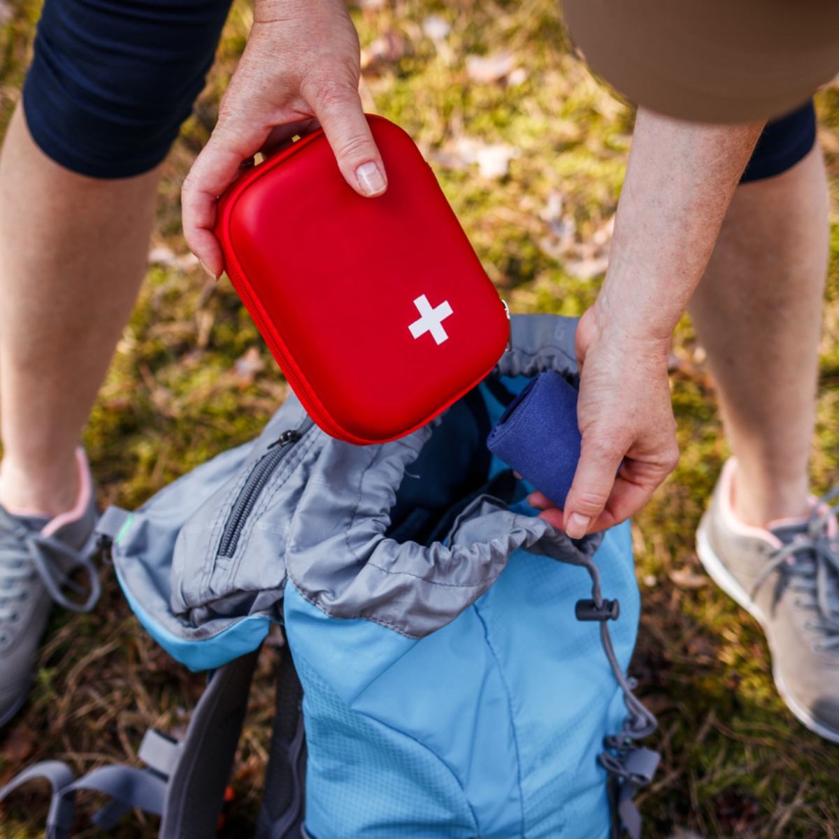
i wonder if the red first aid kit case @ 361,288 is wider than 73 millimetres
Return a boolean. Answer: true
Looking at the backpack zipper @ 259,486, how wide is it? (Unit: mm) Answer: 11
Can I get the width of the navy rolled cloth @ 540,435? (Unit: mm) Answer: 70
